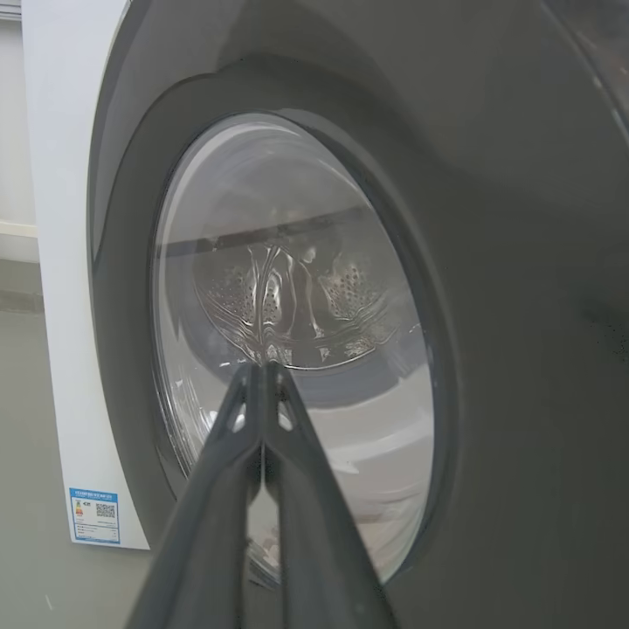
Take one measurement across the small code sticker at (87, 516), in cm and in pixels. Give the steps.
Real span ≈ 6.7 cm
Edge pixels: (72, 516), (117, 516)
Apparent span = 117 - 72 = 45 px
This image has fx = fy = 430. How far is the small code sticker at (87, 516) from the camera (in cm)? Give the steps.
Depth = focal length * real span / apparent span = 430 * 6.7 / 45 = 64.0 cm
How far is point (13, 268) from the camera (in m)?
1.232
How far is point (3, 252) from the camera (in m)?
1.203
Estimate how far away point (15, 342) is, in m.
1.094
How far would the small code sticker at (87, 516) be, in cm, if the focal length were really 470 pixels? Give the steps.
Depth = focal length * real span / apparent span = 470 * 6.7 / 45 = 70.0 cm
